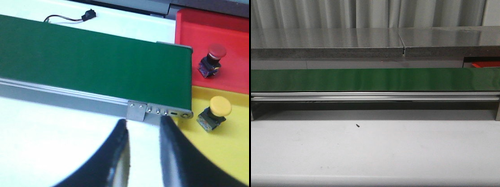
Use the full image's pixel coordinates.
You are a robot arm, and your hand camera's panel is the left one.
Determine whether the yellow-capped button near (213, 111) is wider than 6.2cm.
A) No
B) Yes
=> A
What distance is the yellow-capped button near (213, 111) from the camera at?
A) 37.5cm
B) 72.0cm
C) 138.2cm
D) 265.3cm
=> A
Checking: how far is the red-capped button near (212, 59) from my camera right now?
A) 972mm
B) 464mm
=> B
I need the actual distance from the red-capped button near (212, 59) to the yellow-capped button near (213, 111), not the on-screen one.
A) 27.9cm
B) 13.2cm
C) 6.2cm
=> B
